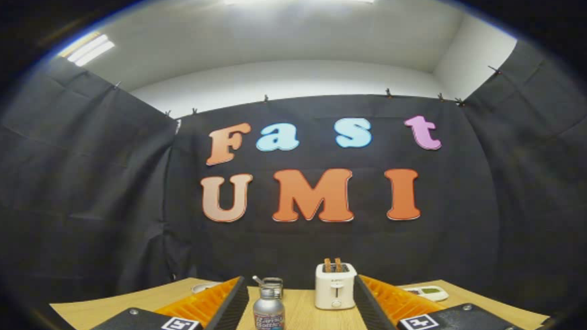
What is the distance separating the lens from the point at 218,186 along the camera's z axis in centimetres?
120.2

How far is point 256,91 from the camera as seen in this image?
162.3 centimetres

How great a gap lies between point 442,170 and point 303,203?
0.74 metres

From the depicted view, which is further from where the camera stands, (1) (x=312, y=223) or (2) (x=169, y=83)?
(2) (x=169, y=83)

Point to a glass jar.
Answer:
[271,285]

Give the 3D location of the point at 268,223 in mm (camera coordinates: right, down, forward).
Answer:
(-125, 330, 1050)

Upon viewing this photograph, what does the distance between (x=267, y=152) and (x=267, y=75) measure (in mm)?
925

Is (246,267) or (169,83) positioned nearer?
(246,267)

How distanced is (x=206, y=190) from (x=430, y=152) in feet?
4.13

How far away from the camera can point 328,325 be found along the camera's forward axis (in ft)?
1.50

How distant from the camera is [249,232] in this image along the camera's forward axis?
105.7 cm

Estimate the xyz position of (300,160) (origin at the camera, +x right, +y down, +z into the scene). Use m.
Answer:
(0.038, -0.025, 1.132)

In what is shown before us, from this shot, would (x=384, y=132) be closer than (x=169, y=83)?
Yes

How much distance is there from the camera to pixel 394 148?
1.03 metres

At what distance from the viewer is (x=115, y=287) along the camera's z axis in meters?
0.69

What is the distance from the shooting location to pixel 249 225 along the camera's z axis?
1071 millimetres

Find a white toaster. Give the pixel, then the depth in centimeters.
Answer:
(335,285), 53.1 centimeters

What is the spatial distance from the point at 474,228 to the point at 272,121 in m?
1.30

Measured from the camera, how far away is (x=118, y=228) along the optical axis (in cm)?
87.7
